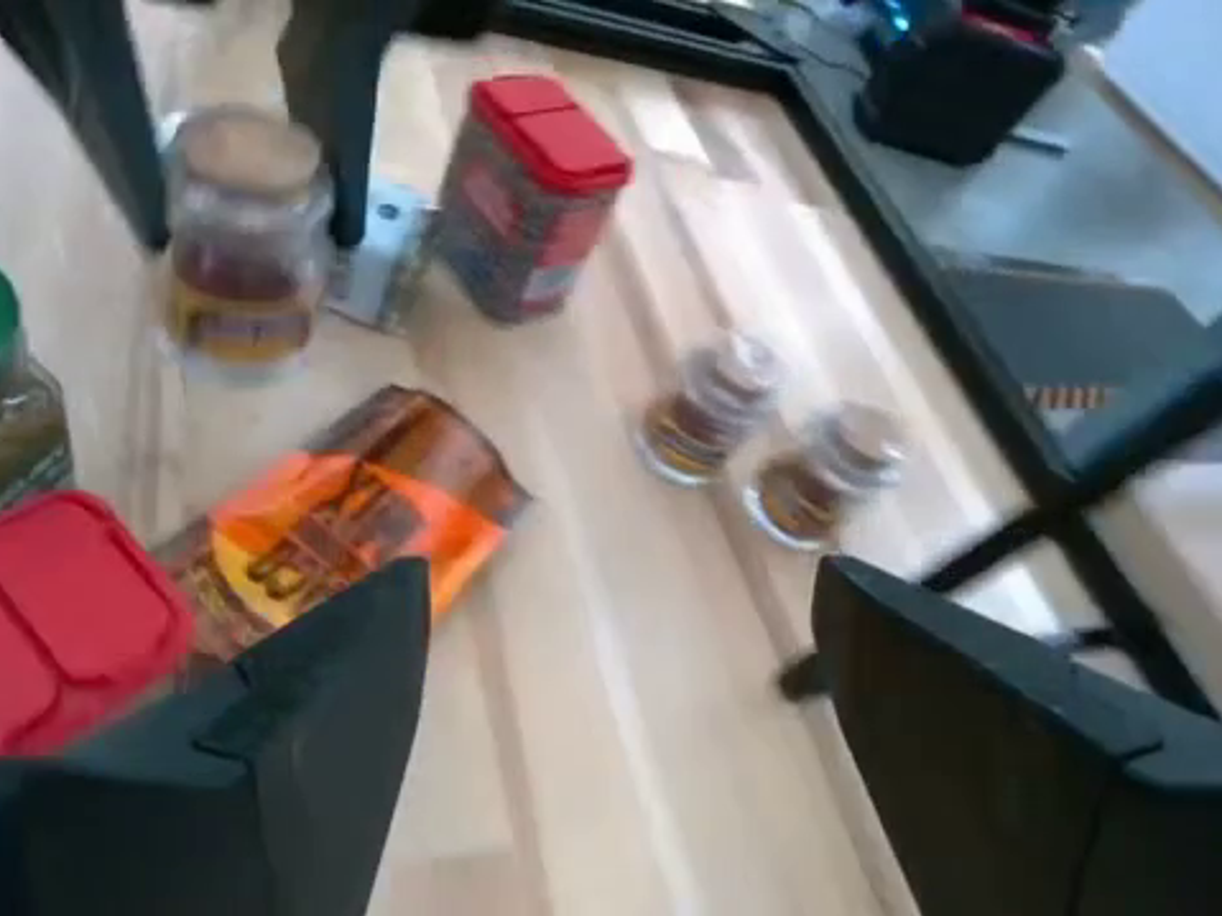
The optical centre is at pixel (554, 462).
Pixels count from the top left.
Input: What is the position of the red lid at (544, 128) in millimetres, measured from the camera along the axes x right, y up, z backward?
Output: (-2, 125, -320)
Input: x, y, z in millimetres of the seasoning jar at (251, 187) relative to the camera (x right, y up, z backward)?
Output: (-63, 56, -175)
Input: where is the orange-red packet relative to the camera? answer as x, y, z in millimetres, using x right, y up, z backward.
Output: (-50, -12, -273)
